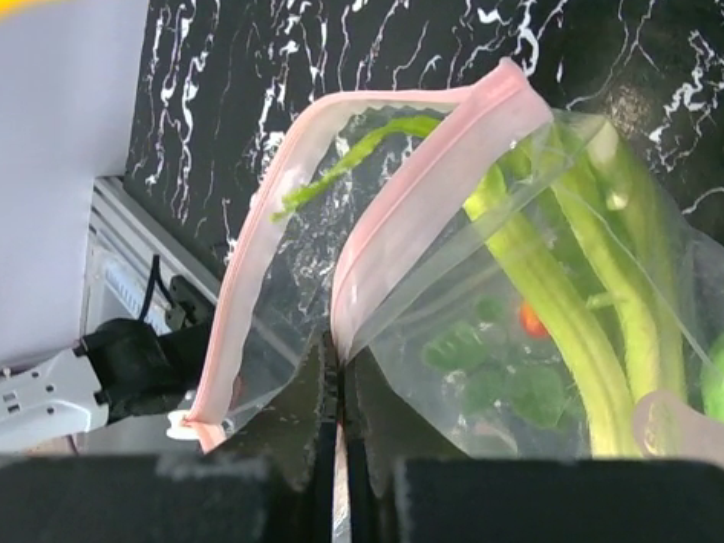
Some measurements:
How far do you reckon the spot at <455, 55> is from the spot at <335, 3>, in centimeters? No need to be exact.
roughly 12 cm
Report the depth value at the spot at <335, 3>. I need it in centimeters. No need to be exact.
roughly 46 cm
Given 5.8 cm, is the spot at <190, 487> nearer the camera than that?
yes
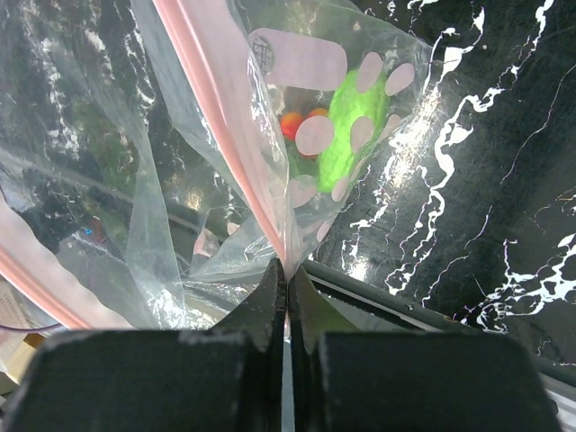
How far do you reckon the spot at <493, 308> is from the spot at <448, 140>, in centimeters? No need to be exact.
roughly 20 cm
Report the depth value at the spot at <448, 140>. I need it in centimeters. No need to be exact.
roughly 31 cm
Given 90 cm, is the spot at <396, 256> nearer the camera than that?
yes
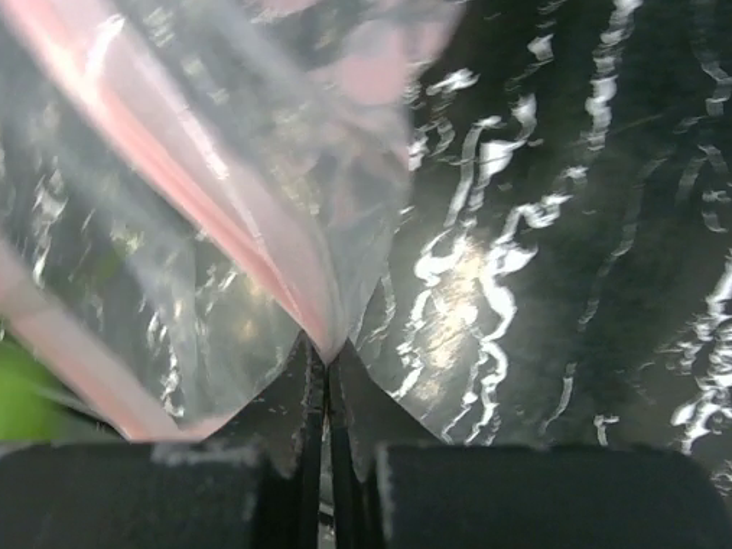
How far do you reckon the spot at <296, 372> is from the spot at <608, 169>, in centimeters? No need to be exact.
roughly 27 cm
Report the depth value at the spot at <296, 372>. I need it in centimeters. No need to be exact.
roughly 11 cm
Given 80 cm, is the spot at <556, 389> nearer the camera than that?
yes
